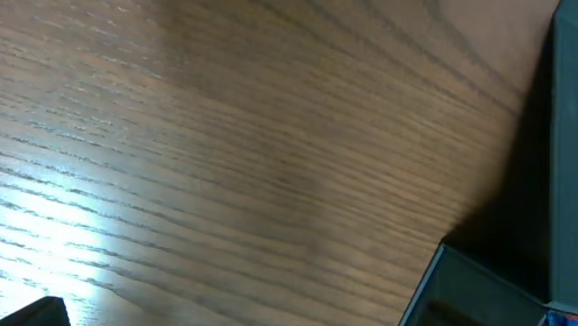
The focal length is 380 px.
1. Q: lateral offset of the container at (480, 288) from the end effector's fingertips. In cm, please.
15.7cm right
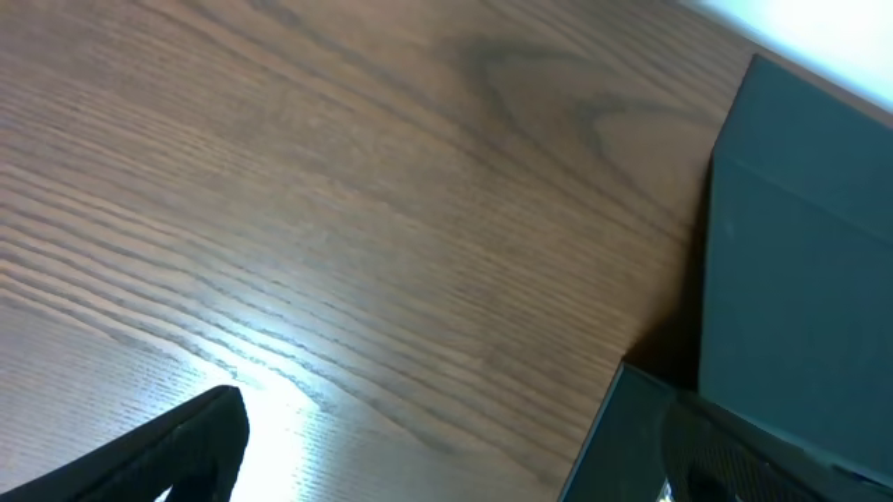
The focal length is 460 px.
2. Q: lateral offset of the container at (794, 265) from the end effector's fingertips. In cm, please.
23.7cm right
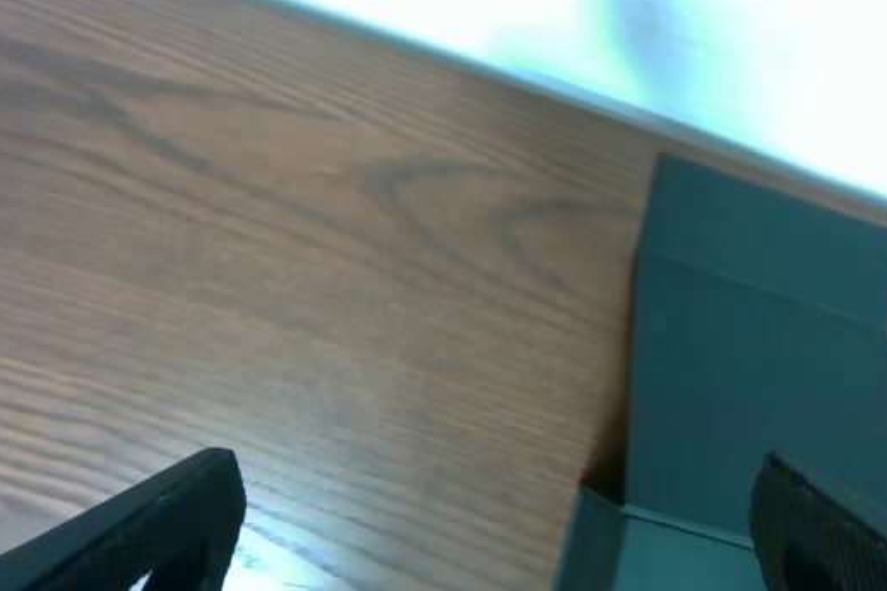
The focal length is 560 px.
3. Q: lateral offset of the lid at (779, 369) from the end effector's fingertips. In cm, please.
18.8cm right
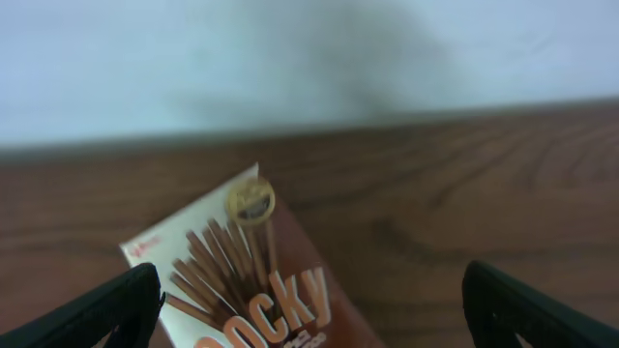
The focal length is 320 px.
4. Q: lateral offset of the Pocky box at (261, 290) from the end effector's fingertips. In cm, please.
2.0cm left
